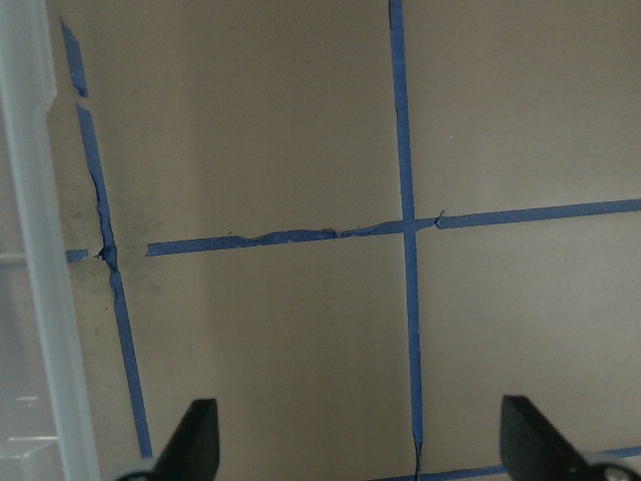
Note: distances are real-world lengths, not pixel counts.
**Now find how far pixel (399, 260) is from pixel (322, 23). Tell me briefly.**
It's about 7.4 inches.

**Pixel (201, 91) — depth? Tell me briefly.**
Its depth is about 13.4 inches.

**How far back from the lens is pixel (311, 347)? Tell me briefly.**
15.3 inches, roughly.

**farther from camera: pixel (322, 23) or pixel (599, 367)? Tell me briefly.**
Pixel (599, 367) lies farther out.

